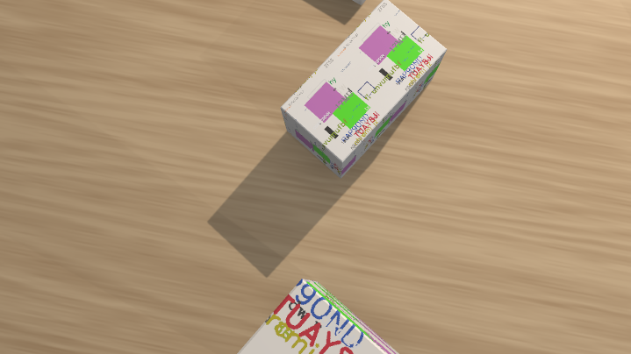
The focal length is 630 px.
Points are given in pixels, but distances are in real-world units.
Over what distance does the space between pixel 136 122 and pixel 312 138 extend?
183 millimetres

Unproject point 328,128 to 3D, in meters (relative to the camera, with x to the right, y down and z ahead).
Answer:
(0.010, -0.039, 0.500)

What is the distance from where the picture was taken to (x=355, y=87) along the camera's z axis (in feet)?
1.657

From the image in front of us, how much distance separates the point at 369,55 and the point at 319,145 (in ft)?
0.274

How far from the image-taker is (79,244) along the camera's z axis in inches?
22.39

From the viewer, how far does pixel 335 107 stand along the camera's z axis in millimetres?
503

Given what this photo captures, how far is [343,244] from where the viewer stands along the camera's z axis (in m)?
0.563

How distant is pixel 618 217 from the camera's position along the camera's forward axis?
56.1 centimetres

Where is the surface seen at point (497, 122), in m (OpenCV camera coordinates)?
(0.168, -0.051, 0.579)

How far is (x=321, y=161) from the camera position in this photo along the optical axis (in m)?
0.575

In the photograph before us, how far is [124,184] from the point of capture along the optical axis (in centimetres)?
57.7

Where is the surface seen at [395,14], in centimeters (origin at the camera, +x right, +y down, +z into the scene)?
(6.6, -13.4, 51.5)

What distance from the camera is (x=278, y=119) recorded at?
584mm

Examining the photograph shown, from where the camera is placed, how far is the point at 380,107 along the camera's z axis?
0.502m

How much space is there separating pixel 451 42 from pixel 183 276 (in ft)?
1.075
